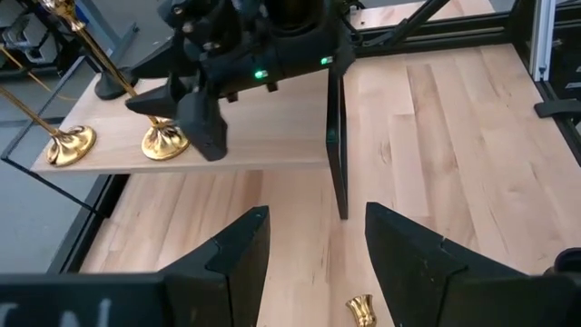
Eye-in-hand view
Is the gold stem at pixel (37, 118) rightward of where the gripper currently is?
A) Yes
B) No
B
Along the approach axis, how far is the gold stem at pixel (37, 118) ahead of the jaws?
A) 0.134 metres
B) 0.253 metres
B
